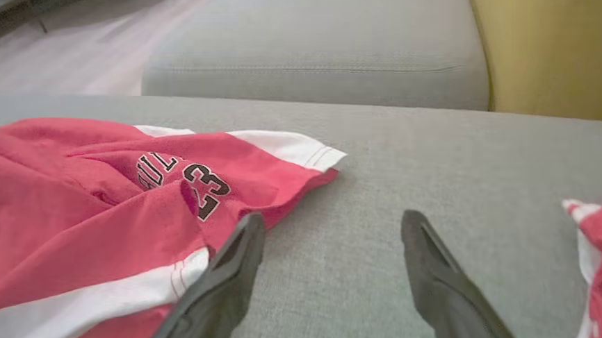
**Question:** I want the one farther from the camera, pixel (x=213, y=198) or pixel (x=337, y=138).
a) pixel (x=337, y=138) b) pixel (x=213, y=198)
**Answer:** a

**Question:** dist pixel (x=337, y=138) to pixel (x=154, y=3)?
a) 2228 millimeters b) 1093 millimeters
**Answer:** a

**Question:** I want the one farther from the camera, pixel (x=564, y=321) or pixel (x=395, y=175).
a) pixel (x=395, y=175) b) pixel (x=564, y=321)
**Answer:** a

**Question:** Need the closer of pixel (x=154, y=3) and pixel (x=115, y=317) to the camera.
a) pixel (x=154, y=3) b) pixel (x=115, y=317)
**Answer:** b

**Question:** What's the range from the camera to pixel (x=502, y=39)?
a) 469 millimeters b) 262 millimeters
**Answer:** a

